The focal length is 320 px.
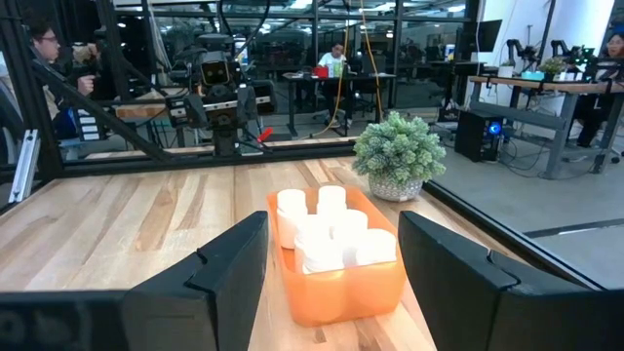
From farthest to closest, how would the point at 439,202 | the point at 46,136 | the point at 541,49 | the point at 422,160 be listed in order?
1. the point at 541,49
2. the point at 46,136
3. the point at 439,202
4. the point at 422,160

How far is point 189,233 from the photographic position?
466mm

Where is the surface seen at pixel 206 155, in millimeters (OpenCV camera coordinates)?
(-251, -47, 772)

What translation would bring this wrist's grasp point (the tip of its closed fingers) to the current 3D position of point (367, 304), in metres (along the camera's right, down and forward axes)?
(0.045, 0.105, 0.192)

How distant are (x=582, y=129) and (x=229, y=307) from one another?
4163mm

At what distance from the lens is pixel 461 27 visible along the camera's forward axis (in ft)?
13.811

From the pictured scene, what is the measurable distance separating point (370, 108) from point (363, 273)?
4174mm

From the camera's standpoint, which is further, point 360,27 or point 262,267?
point 360,27

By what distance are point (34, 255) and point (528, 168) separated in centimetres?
387.5

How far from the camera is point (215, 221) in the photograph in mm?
500

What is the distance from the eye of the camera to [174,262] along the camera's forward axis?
0.401m

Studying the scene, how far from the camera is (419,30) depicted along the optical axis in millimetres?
4259

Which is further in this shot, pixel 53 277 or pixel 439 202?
pixel 439 202

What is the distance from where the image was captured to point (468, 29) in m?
4.112

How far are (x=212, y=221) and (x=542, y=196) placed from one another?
10.083 feet

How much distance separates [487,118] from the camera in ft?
10.836

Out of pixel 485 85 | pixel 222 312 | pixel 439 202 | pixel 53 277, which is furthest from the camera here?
pixel 485 85

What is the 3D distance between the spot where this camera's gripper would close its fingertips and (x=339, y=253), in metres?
0.212

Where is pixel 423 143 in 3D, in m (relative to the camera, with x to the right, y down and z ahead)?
(0.181, -0.049, 0.501)

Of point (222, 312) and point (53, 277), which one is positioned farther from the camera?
point (53, 277)

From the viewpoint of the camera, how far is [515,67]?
3.378 metres

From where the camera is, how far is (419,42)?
430.2 cm

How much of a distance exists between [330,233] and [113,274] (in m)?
0.268

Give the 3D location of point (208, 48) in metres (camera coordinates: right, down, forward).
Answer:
(-0.182, -0.227, 0.566)

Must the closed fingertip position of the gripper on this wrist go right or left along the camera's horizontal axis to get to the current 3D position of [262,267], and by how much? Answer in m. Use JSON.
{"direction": "left", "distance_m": 0.025}

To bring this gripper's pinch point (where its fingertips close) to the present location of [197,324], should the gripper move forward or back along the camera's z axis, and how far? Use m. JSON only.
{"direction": "back", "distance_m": 0.057}

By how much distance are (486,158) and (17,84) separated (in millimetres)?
3795
